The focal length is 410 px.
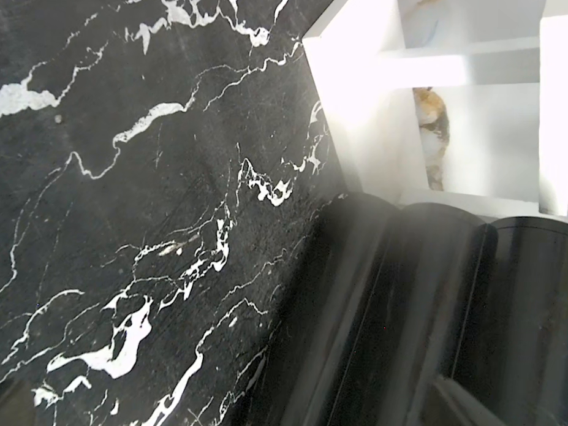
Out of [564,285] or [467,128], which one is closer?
[564,285]

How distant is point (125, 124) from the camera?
19.2cm

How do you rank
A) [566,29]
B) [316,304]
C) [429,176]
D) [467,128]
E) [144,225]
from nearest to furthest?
[144,225] < [566,29] < [316,304] < [467,128] < [429,176]

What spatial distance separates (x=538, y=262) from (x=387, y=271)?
0.085 meters

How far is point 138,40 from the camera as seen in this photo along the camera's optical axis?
7.50 inches

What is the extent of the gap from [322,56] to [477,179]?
341 mm

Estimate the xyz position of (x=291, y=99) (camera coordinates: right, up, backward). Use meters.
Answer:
(0.004, 0.081, -0.307)

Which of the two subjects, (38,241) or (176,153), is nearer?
(38,241)

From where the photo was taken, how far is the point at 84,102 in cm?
17.3

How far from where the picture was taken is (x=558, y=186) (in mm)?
307

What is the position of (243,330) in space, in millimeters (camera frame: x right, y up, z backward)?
(-31, -75, -295)

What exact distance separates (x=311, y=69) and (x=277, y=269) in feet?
0.489

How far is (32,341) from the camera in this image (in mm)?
171

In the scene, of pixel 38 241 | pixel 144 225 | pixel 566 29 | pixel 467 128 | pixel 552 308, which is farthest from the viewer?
pixel 467 128

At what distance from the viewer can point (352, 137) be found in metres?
0.365

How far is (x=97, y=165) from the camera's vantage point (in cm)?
18.3

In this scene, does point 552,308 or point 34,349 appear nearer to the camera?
point 34,349

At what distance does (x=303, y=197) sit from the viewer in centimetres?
33.7

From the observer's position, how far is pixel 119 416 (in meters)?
0.216

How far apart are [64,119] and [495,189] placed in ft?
1.771

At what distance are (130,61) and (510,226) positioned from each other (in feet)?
0.820

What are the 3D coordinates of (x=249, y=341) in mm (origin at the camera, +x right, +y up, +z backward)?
(-27, -84, -302)

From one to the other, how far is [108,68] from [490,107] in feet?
1.498
